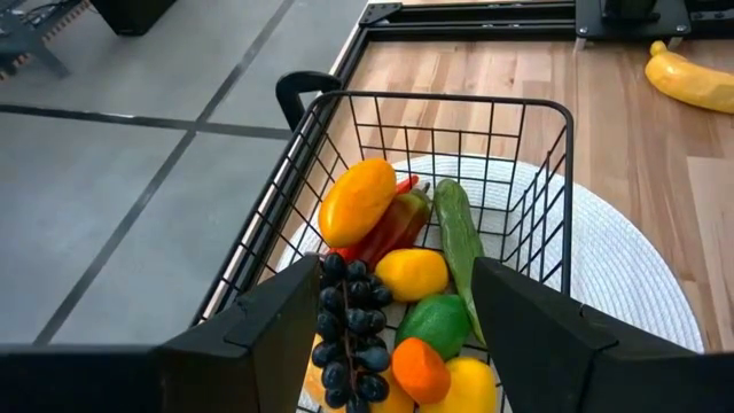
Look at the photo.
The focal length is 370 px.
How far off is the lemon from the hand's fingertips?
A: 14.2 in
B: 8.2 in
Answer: B
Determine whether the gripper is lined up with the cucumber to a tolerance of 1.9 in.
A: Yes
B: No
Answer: B
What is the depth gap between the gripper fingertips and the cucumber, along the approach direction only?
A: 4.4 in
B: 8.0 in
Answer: B
